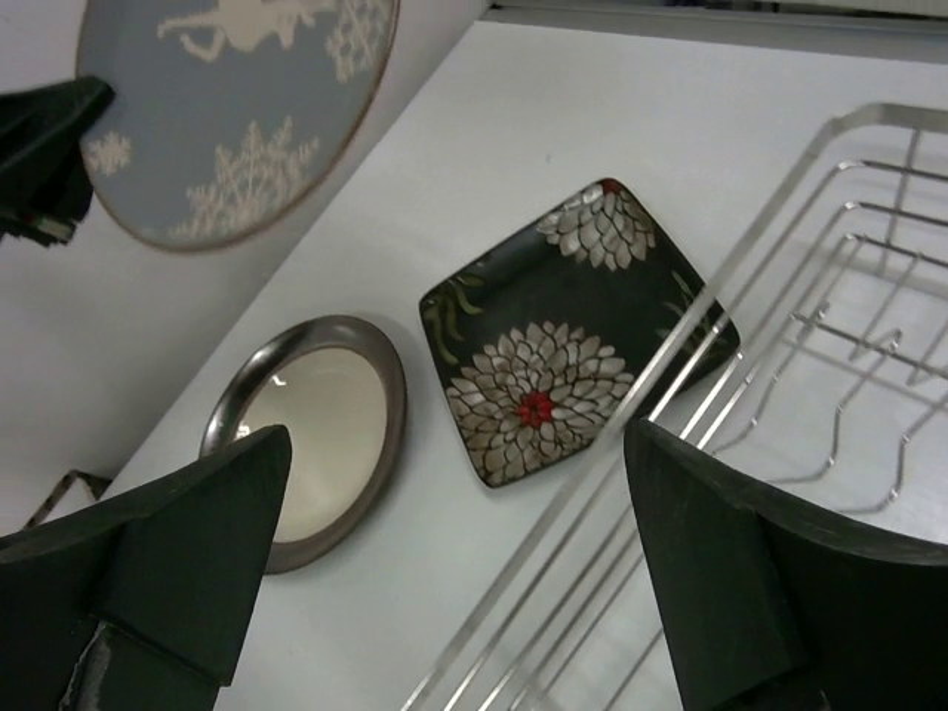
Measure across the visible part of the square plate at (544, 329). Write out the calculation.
Physical size ≈ 19.4 cm
Edges: (450, 407), (680, 253)
Size in the image = √((680 - 450)² + (407 - 253)²) = 277 px
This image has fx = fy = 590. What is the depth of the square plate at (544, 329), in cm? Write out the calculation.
Depth = focal length × physical size / size in the image = 590 × 19.4 / 277 = 41.3 cm
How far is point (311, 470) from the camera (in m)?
0.479
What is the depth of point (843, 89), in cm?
42.3
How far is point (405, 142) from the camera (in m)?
0.643
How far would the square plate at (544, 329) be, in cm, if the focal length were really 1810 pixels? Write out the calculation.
Depth = focal length × physical size / size in the image = 1810 × 19.4 / 277 = 126.8 cm
